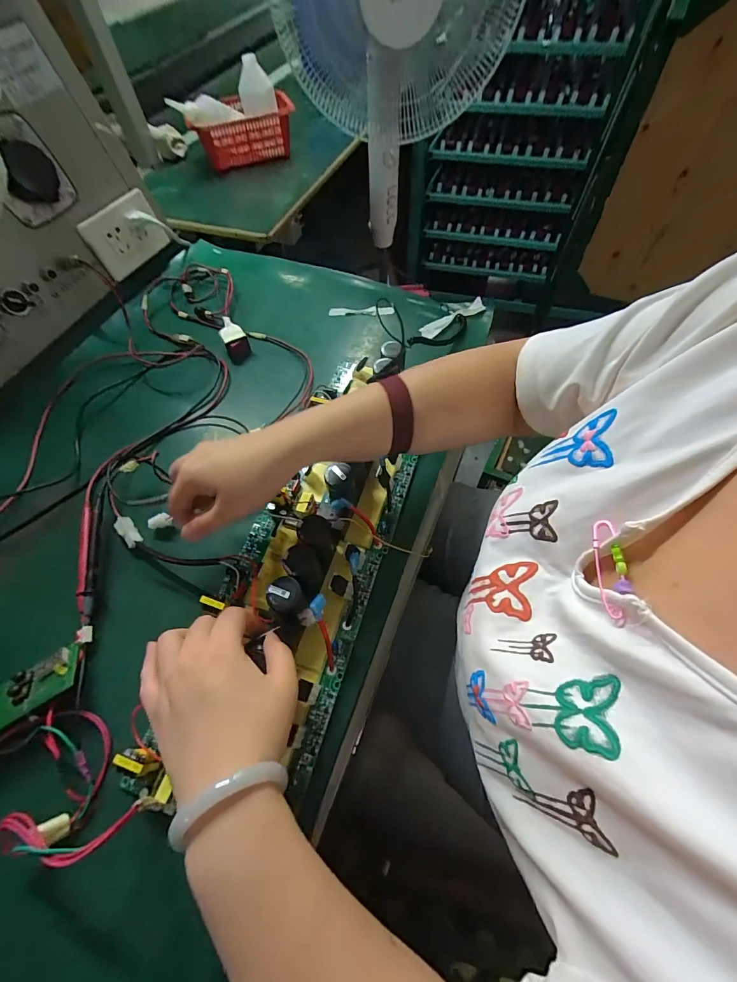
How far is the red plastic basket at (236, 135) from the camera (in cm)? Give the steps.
Opposite edges: (203, 149), (295, 108)
Physical span ≈ 19.1 cm
Apparent span = √((295 - 203)² + (149 - 108)²) = 101 px
Focal length ≈ 390 px
Distance = focal length · physical span / apparent span = 390 · 19.1 / 101 = 73.8 cm
